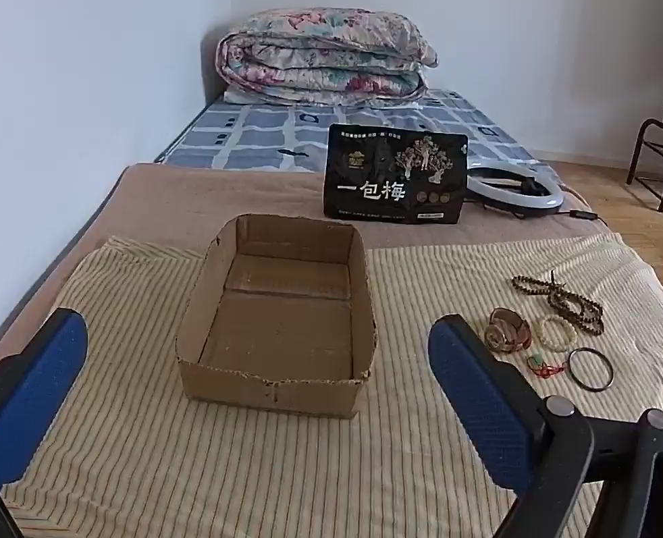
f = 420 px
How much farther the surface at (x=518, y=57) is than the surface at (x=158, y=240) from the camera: 1101 mm.
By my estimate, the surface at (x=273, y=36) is 1149 mm from the camera.
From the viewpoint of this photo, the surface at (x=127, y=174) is 713 mm away.
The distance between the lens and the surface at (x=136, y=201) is 656 mm.
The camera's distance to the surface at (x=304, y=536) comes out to 280 mm.
